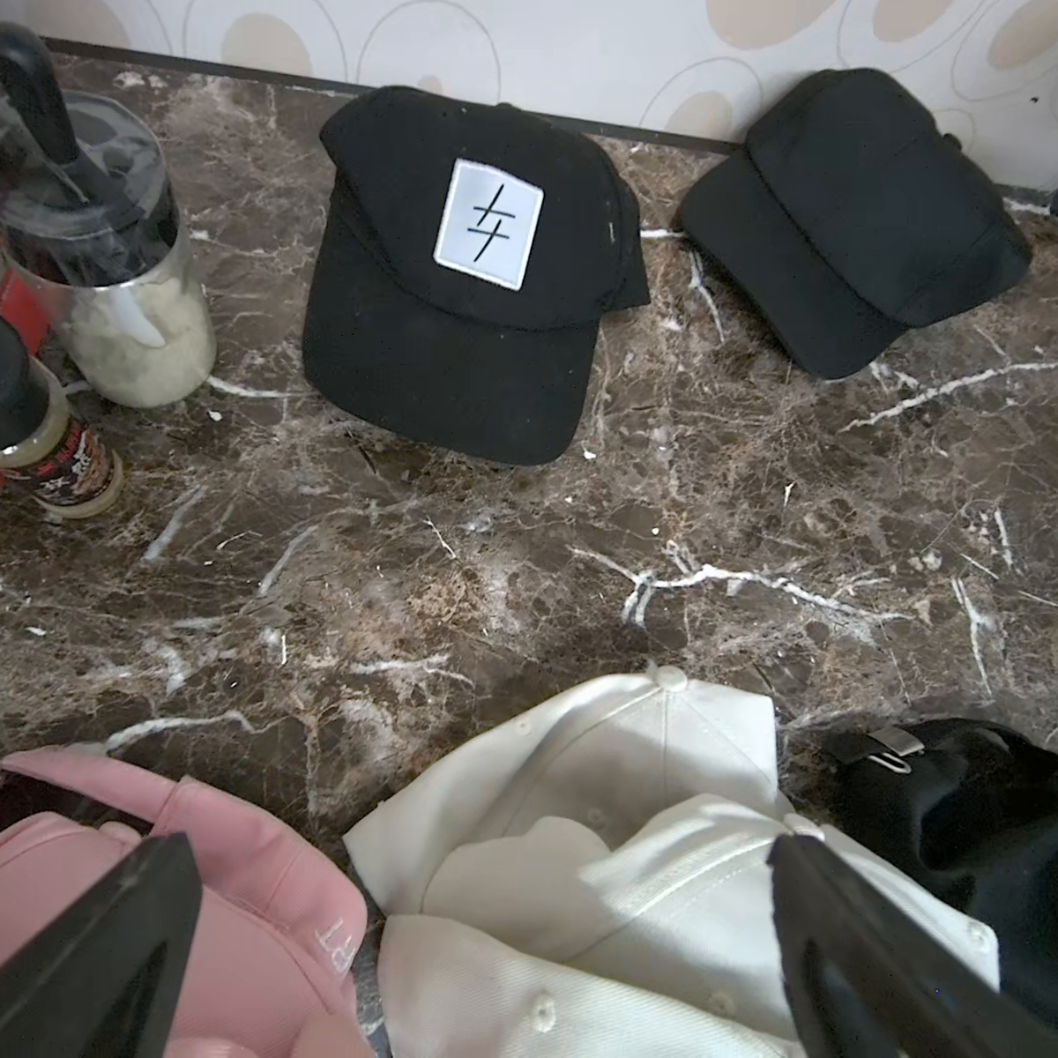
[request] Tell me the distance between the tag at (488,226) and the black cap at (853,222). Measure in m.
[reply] ~0.268 m.
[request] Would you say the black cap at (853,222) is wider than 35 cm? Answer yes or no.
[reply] No.
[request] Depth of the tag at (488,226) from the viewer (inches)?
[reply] ~12.2 in.
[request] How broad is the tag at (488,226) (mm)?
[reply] ~48 mm.
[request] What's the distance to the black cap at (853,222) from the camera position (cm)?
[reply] ~39.9 cm.
